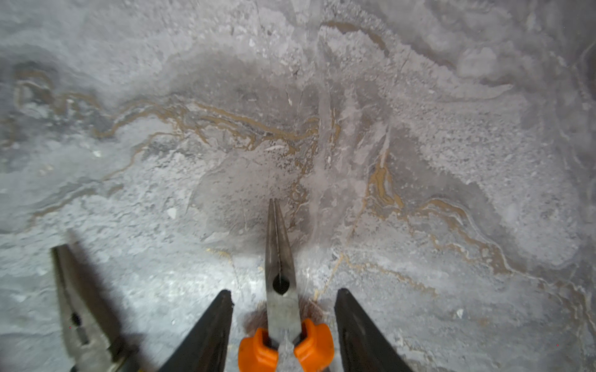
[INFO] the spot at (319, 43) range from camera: 11.2 cm
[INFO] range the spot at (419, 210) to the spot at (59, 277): 20.4 cm
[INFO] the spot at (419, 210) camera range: 13.2 cm
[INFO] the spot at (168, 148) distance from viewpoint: 11.2 cm
